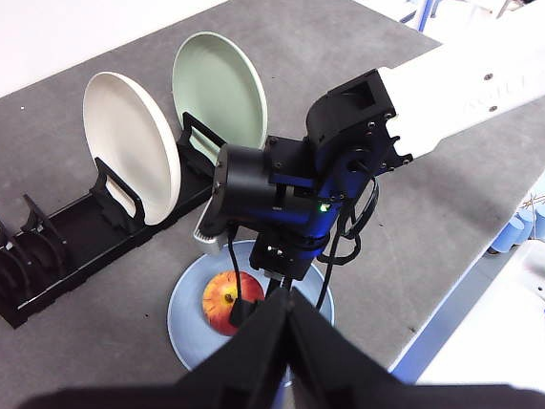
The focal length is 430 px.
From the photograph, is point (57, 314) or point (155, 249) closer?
point (57, 314)

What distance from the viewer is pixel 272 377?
0.095 meters

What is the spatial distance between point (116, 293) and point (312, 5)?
81.1cm

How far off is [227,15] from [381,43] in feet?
1.145

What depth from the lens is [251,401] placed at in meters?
0.074

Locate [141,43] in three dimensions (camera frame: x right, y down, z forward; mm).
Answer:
(-268, -330, 911)

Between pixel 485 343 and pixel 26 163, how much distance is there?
0.711 metres

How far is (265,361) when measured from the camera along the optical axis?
0.285 feet

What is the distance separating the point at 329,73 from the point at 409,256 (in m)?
0.436

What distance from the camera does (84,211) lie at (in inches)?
24.96

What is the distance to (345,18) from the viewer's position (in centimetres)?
100.5

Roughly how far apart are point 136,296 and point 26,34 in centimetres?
52.2

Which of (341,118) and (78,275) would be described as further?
(78,275)

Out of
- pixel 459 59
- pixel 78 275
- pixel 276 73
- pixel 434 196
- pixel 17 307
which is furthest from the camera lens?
pixel 276 73

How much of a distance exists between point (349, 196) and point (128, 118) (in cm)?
35.8

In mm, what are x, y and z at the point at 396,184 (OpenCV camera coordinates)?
(199, -31, 689)

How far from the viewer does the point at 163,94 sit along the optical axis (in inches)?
31.95

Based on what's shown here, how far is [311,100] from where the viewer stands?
2.671 feet

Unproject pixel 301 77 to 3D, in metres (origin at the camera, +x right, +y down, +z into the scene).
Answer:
(0.057, -0.249, 0.859)

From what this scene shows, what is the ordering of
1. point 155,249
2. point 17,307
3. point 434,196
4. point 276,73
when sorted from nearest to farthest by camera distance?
point 17,307, point 155,249, point 434,196, point 276,73

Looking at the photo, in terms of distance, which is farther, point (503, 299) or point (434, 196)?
point (434, 196)

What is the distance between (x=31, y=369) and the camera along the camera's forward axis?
500 millimetres

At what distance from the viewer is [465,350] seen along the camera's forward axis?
521 mm
